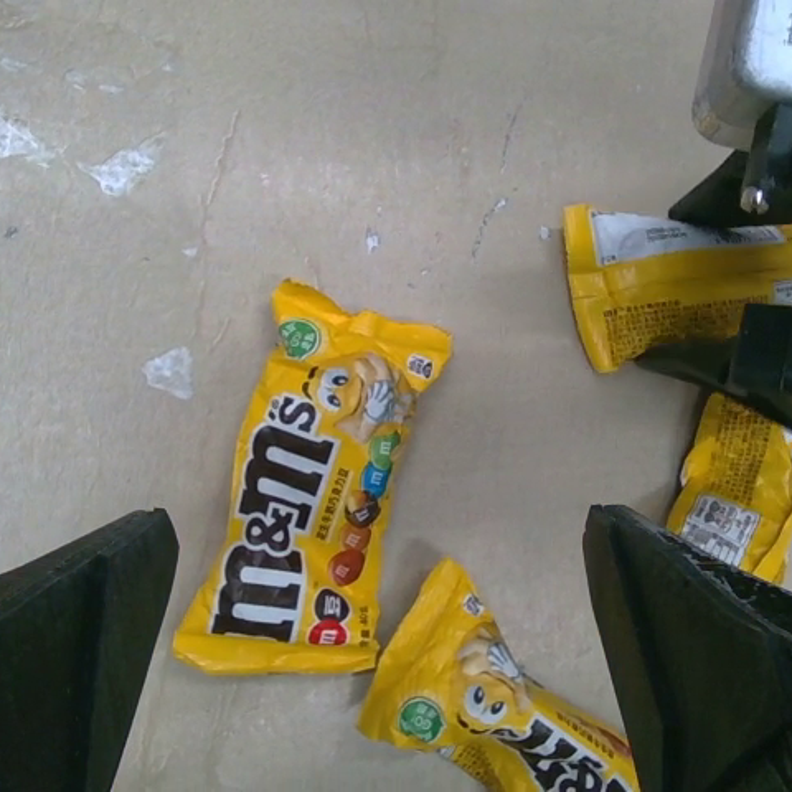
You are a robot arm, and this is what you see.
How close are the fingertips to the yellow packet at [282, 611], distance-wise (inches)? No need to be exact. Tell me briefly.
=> Something like 4 inches.
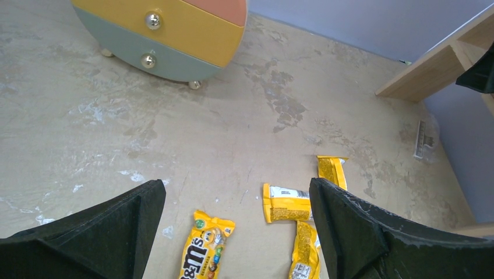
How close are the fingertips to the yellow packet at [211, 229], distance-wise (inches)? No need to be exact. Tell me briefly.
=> Something like 9 inches.
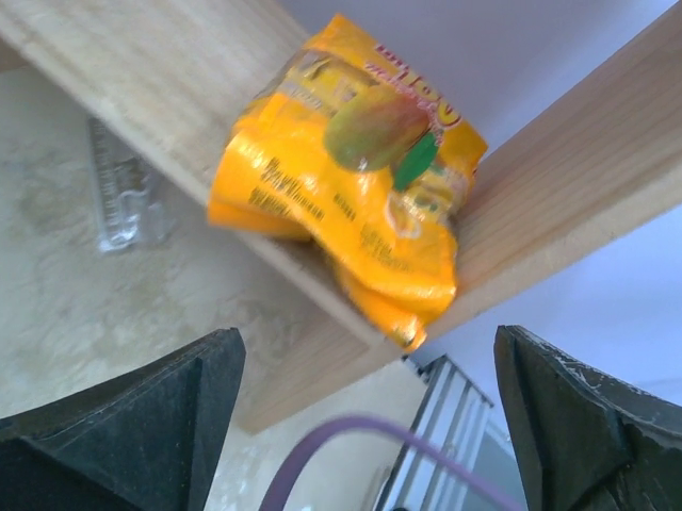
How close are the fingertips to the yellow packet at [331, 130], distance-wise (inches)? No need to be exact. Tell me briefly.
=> Something like 4 inches.
